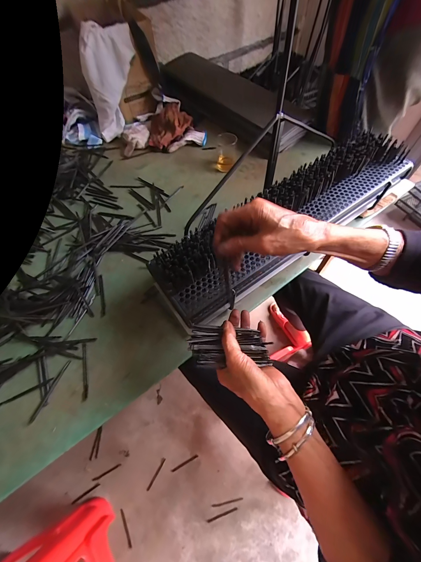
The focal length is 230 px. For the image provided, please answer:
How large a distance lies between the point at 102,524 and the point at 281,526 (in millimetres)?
566

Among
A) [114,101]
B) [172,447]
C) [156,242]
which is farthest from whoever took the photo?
[172,447]

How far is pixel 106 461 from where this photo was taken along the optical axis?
83.9 cm

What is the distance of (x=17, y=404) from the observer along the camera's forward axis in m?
0.403

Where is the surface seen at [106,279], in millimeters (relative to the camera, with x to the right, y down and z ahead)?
(-236, -2, 522)

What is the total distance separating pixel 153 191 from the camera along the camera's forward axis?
0.654 metres

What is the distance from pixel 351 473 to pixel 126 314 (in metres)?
0.431

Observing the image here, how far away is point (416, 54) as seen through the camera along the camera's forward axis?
493 millimetres

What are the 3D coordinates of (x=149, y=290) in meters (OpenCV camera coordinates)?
(-0.131, 0.020, 0.493)

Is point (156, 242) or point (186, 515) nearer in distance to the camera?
point (156, 242)

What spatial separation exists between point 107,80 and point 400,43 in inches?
28.49

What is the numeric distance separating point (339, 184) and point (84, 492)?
3.984 feet

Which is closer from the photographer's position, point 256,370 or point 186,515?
point 256,370

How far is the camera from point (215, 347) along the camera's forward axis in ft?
1.061

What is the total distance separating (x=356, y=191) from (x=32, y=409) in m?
0.740

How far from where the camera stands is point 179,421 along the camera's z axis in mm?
907

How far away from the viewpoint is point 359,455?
28.7 centimetres

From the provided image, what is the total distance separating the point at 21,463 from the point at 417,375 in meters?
0.582

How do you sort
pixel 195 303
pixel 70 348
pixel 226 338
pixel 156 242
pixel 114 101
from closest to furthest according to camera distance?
pixel 226 338, pixel 195 303, pixel 70 348, pixel 156 242, pixel 114 101

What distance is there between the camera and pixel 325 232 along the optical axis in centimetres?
27.8

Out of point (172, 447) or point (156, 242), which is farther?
point (172, 447)

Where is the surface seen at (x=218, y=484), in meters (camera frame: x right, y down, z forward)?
(0.026, 0.705, 0.797)

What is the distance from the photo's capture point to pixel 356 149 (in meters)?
0.490
